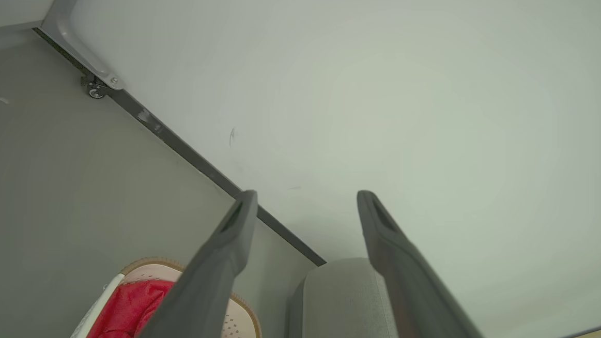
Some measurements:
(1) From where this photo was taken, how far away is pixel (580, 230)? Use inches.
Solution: roughly 37.1 inches
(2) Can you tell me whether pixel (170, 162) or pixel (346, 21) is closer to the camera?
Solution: pixel (346, 21)
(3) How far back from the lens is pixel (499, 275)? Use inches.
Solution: roughly 44.4 inches
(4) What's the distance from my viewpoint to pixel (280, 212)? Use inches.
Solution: roughly 38.9 inches
